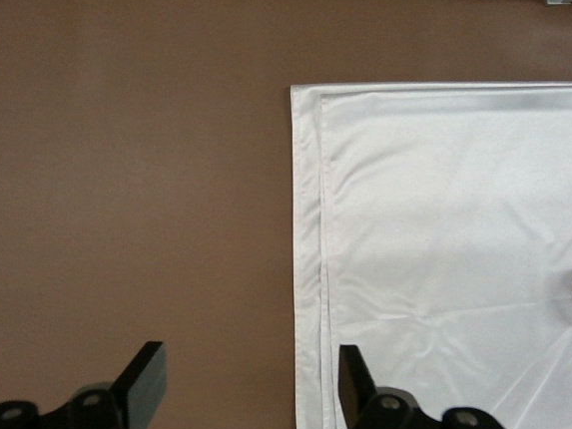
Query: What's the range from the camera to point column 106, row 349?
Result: roughly 57.3 cm
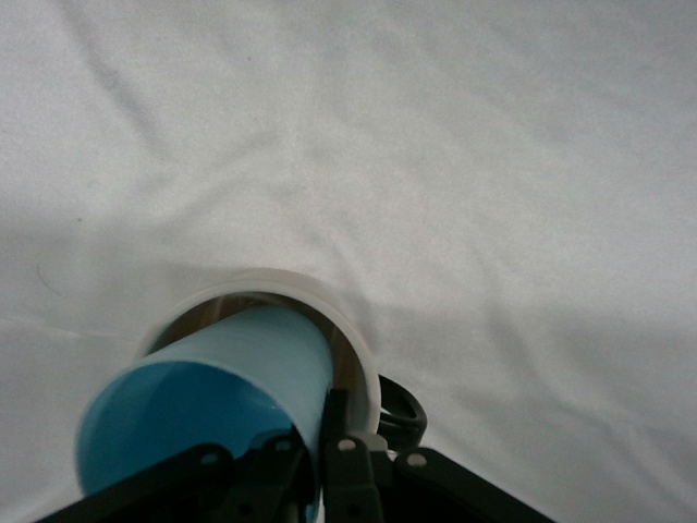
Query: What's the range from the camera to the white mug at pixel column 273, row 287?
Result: roughly 21.7 cm
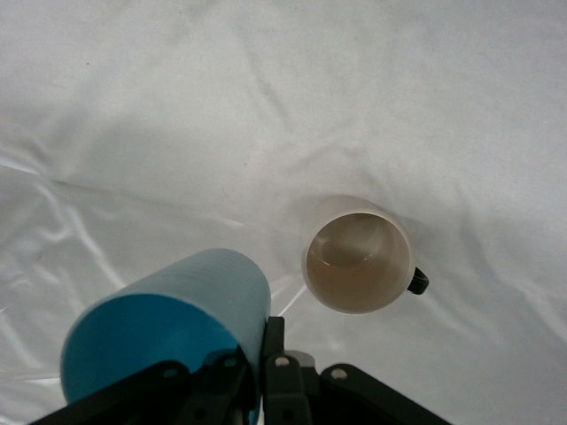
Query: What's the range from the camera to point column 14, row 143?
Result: roughly 34.8 cm
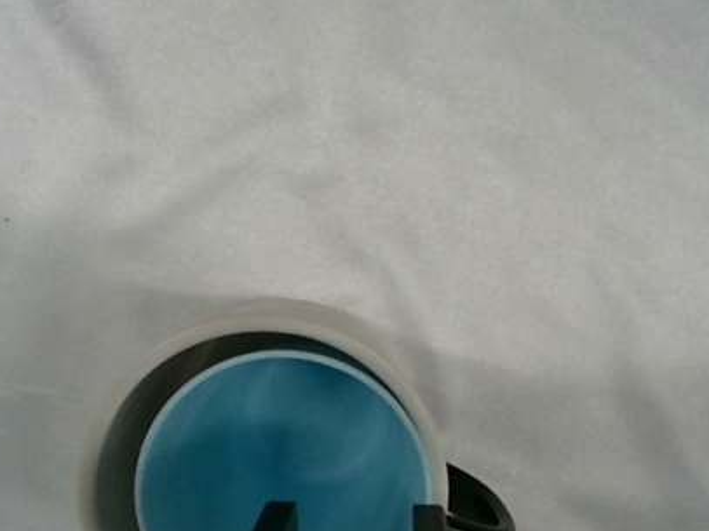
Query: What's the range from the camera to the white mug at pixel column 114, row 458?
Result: roughly 17.3 cm
